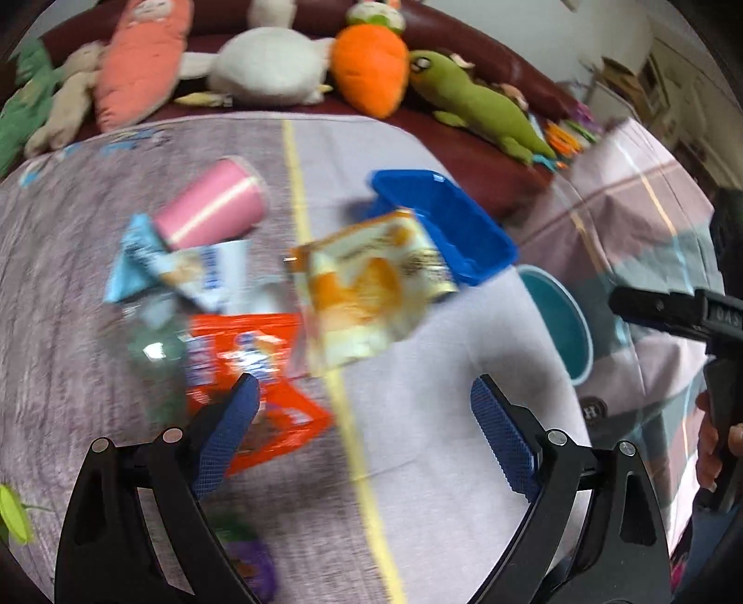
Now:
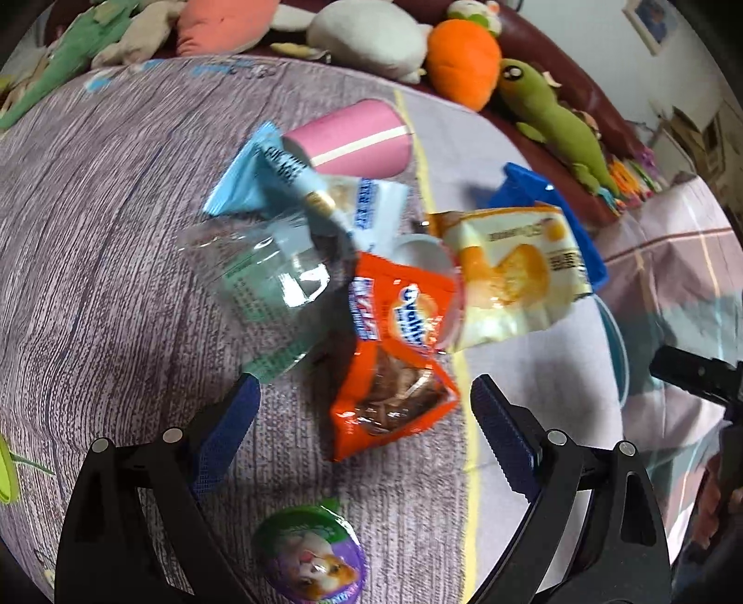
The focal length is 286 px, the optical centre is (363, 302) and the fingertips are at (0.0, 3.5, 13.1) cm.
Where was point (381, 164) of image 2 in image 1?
[236, 220]
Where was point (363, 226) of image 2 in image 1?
[213, 287]
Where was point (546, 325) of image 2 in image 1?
[406, 333]
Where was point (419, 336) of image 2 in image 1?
[266, 371]
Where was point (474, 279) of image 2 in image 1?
[327, 304]
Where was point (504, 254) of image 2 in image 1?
[357, 273]
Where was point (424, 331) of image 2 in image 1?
[271, 365]
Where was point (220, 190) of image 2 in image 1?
[113, 281]
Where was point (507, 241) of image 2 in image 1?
[359, 259]
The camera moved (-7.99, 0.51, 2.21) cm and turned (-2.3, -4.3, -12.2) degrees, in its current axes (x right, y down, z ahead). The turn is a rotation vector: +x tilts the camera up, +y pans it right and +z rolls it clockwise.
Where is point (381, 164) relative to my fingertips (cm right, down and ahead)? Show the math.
In image 1: (236, 220)
Lens distortion: too large to triangulate
Depth by eye ≈ 17.5 cm
Right of the camera ≈ 1.3 cm
Down from the camera ≈ -9.2 cm
Offset = (right, down, depth) − fingertips = (1.3, -9.2, 17.5) − (0.0, 3.5, 13.1) = (1.3, -12.7, 4.4) cm
Between the fingers? no
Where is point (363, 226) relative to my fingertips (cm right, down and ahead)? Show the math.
In image 1: (213, 287)
Lens distortion: too large to triangulate
Depth by eye ≈ 14.6 cm
Right of the camera = (x − centre x) × depth / focal length = (363 − 363) × 14.6 / 286 = 0.0 cm
Down from the camera = (y − centre y) × depth / focal length = (226 − 302) × 14.6 / 286 = -3.9 cm
Offset = (right, down, depth) − fingertips = (0.0, -3.9, 14.6) − (0.0, 3.5, 13.1) = (0.0, -7.4, 1.5) cm
Between the fingers? no
